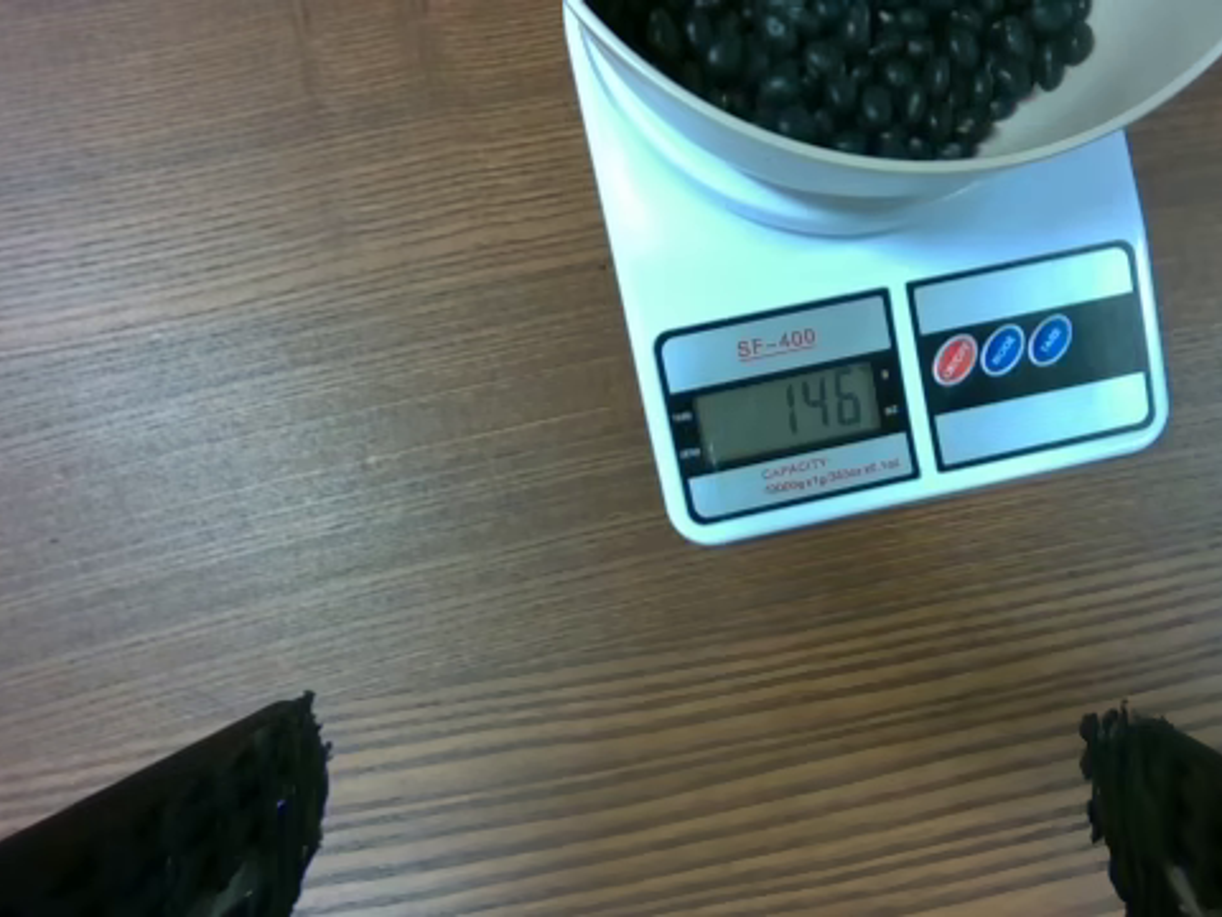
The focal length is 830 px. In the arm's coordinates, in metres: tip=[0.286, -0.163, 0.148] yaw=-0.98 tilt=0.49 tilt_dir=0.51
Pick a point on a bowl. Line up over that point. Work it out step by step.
Bowl: at (1164, 47)
Where the gripper would land: (703, 585)
Gap right in the image: about 0.096 m
Gap up in the image: about 0.126 m
Image right, in the arm's axes = (cos(yaw), sin(yaw)) = (cos(-0.98), sin(-0.98)) = (0.557, -0.830)
Image up, in the arm's axes = (-sin(yaw), cos(yaw)) = (0.830, 0.557)
Move = gap right * image right + gap up * image up = 0.096 * (0.557, -0.830) + 0.126 * (0.830, 0.557) = (0.158, -0.009) m
New position = tip + move = (0.286, -0.163) + (0.158, -0.009) = (0.444, -0.172) m
Distance to move = sqrt(0.158^2 + (-0.009)^2) = 0.158 m
Lined up before the move (within 0.02 m)? 0.158 >= 0.02, so no
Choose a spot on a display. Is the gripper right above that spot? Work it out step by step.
Display: at (808, 408)
Where the gripper would land: (703, 585)
Gap right in the image: about 0.029 m
Gap up in the image: about 0.053 m
Image right, in the arm's axes = (cos(yaw), sin(yaw)) = (cos(-0.98), sin(-0.98)) = (0.557, -0.830)
Image up, in the arm's axes = (-sin(yaw), cos(yaw)) = (0.830, 0.557)
Move = gap right * image right + gap up * image up = 0.029 * (0.557, -0.830) + 0.053 * (0.830, 0.557) = (0.060, 0.005) m
New position = tip + move = (0.286, -0.163) + (0.060, 0.005) = (0.346, -0.158) m
Distance to move = sqrt(0.060^2 + 0.005^2) = 0.060 m
Lined up (within 0.02 m)? 0.060 >= 0.02, so no
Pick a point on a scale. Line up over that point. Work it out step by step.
Scale: at (910, 365)
Where the gripper would land: (703, 585)
Gap right in the image: about 0.058 m
Gap up in the image: about 0.066 m
Image right, in the arm's axes = (cos(yaw), sin(yaw)) = (cos(-0.98), sin(-0.98)) = (0.557, -0.830)
Image up, in the arm's axes = (-sin(yaw), cos(yaw)) = (0.830, 0.557)
Move = gap right * image right + gap up * image up = 0.058 * (0.557, -0.830) + 0.066 * (0.830, 0.557) = (0.087, -0.011) m
New position = tip + move = (0.286, -0.163) + (0.087, -0.011) = (0.373, -0.174) m
Distance to move = sqrt(0.087^2 + (-0.011)^2) = 0.088 m
Lined up before the move (within 0.02 m)? 0.088 >= 0.02, so no
